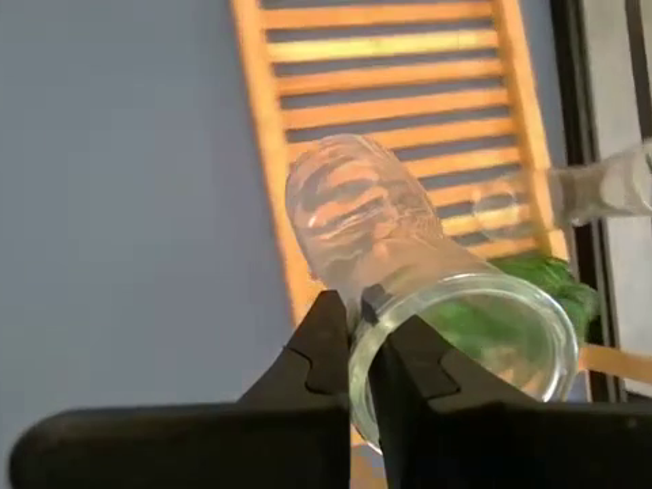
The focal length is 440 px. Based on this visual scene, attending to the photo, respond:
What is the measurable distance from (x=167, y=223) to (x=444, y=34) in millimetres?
292

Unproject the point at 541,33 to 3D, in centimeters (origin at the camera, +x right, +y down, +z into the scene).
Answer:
(20.7, -20.4, 43.4)

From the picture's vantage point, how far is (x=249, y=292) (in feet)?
1.10

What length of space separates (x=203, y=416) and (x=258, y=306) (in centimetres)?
30.5

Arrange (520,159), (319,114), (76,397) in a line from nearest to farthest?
(76,397) → (319,114) → (520,159)

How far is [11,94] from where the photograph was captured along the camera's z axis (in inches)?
11.57

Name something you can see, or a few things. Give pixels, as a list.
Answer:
- clear glass vase (382, 251)

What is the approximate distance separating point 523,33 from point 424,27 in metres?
0.11

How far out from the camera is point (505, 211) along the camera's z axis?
40.7 centimetres

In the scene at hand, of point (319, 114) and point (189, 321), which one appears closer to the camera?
point (189, 321)

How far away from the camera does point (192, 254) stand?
1.063ft

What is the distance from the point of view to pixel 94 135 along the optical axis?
0.31m

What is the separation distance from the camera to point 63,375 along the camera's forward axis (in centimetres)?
29.3

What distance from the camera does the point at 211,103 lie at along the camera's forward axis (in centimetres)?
33.5

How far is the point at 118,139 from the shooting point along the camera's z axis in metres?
0.31

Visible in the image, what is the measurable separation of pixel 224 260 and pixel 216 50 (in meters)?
0.16

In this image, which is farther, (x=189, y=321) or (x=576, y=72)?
(x=576, y=72)

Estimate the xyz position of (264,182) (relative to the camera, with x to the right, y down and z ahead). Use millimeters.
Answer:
(-48, -48, 343)
